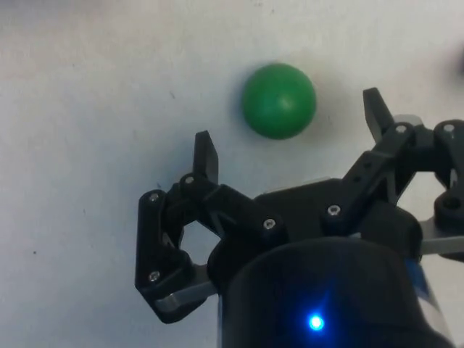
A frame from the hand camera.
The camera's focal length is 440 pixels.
The range from the camera to the ball is 0.24 metres.
Side to side, the width of the ball is about 0.04 metres.
